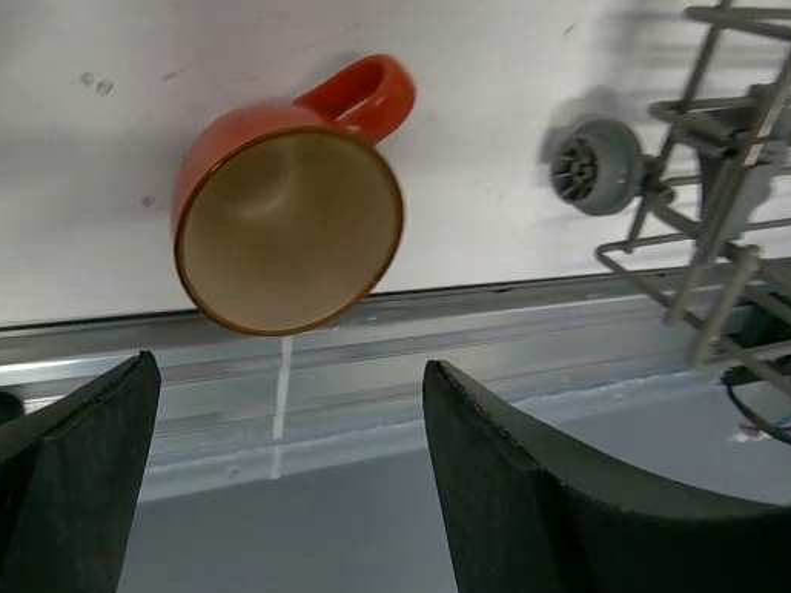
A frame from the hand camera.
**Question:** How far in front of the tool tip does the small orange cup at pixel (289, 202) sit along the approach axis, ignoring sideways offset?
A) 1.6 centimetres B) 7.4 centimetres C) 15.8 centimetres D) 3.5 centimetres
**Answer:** B

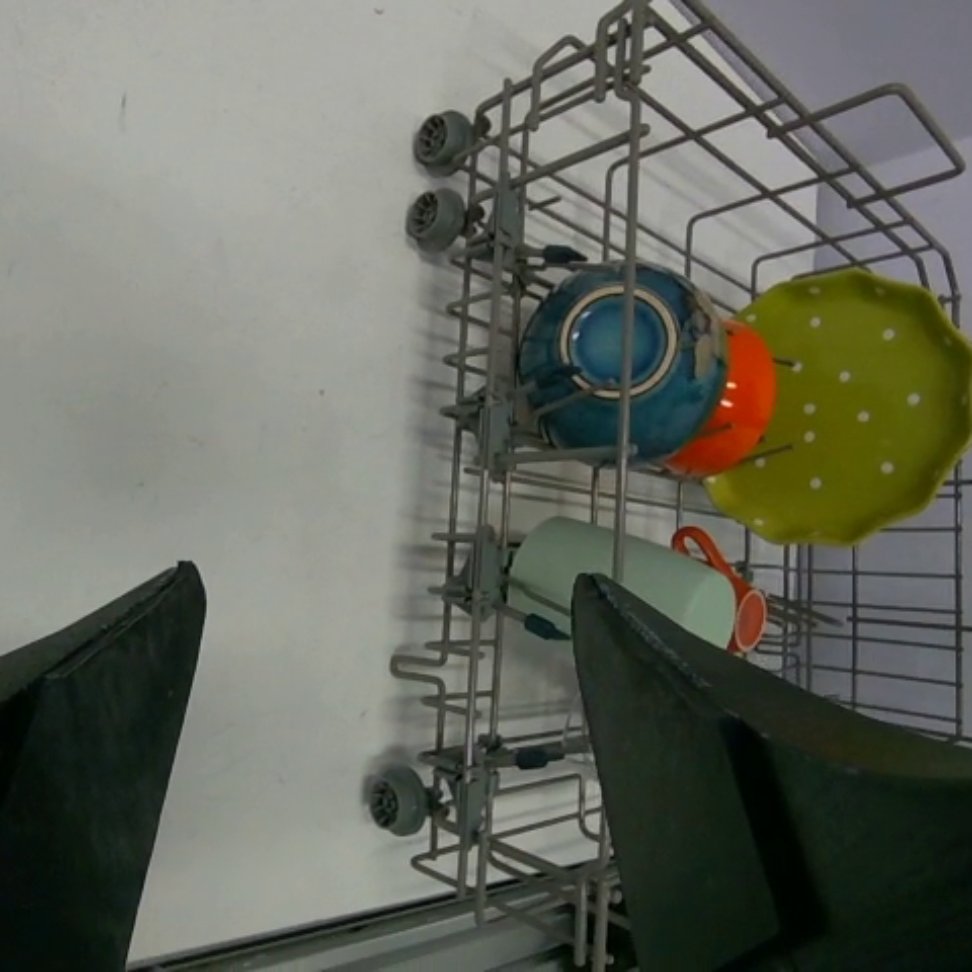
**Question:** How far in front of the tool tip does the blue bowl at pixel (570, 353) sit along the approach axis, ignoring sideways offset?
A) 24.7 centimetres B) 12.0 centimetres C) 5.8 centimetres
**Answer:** A

